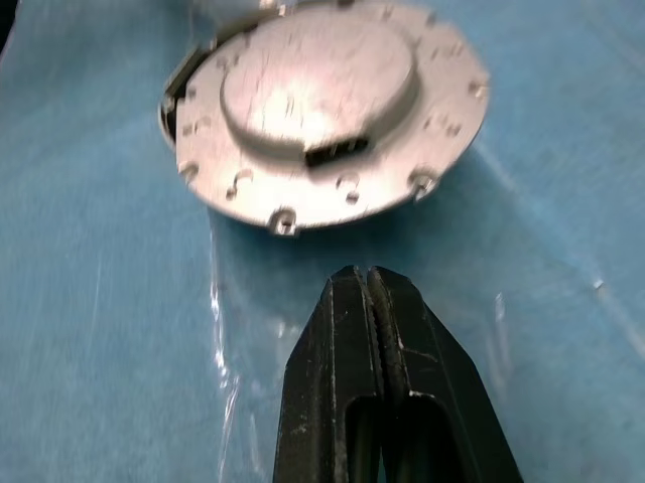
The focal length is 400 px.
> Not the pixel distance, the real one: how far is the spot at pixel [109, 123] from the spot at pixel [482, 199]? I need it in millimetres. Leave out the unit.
176
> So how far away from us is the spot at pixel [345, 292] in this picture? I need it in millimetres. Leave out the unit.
84
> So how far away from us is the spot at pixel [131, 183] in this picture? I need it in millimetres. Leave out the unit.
170
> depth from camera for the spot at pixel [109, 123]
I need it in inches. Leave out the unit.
7.7
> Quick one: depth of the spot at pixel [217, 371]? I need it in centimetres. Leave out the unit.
12.0
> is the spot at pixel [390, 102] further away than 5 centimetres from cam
yes
